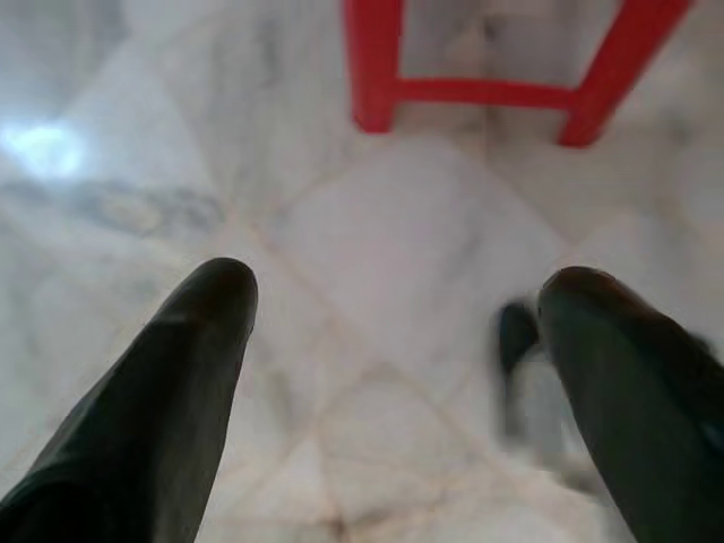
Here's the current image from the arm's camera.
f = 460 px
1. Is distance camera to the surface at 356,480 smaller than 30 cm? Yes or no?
no
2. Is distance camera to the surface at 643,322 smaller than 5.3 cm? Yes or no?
no
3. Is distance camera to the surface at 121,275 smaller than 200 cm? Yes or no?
yes
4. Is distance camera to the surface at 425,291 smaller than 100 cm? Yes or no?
yes
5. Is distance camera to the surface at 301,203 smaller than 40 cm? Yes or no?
no
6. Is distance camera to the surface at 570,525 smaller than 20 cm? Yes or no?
no
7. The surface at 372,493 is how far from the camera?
about 63.2 cm
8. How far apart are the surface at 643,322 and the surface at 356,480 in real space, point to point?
about 63.2 cm
